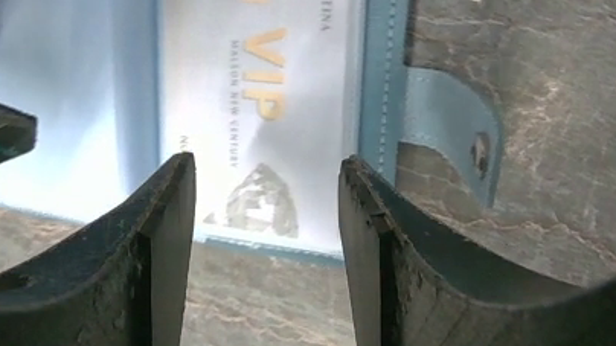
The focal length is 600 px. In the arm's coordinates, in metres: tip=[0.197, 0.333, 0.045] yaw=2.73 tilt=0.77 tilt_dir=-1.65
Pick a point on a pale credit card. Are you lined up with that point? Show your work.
Pale credit card: at (269, 90)
Spot straight below the gripper: (292, 146)
Offset right in the image ≈ -0.006 m
Offset up in the image ≈ 0.017 m
Image right, in the arm's axes = (cos(yaw), sin(yaw)) = (cos(2.73), sin(2.73)) = (-0.916, 0.400)
Image up, in the arm's axes = (-sin(yaw), cos(yaw)) = (-0.400, -0.916)
Move = offset right × image right + offset up × image up = -0.006 × (-0.916, 0.400) + 0.017 × (-0.400, -0.916) = (-0.001, -0.018) m
New position = tip + move = (0.197, 0.333) + (-0.001, -0.018) = (0.196, 0.315) m
Distance to move = √((-0.001)² + (-0.018)²) = 0.018 m
Lined up (within 0.02 m)? 0.018 < 0.02, so yes
